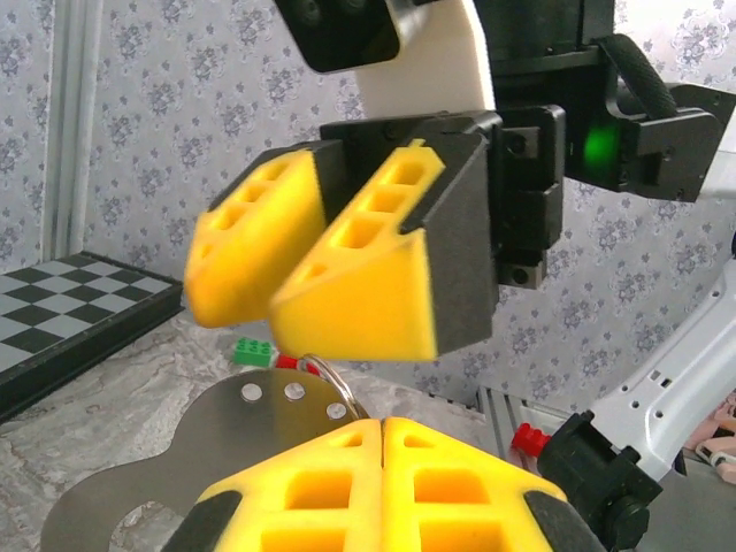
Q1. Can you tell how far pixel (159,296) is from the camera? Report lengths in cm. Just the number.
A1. 62.8

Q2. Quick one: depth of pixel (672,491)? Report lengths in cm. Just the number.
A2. 59.3

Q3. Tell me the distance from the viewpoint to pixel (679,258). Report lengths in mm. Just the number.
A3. 641

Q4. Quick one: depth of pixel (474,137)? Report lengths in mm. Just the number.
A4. 121

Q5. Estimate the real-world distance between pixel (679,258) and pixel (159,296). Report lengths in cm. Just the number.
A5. 74.0

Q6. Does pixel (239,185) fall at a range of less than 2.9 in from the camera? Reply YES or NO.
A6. NO

